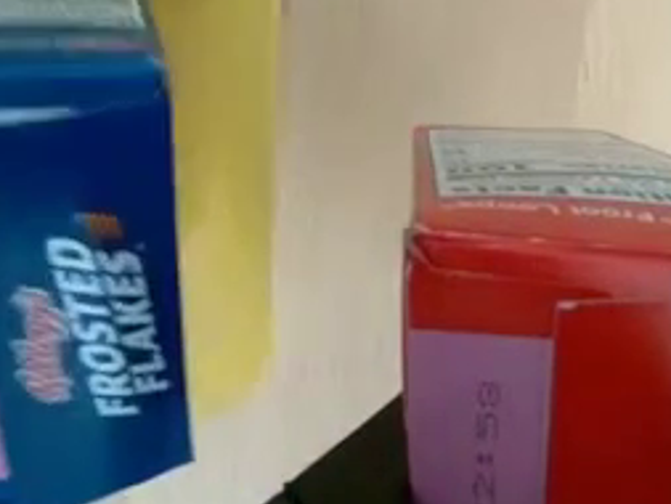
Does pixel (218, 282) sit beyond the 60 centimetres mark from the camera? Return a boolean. False
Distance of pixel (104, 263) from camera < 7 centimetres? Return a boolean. False
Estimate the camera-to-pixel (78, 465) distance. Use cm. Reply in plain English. Measured from the camera, pixel (78, 465) is 14.3 centimetres away.
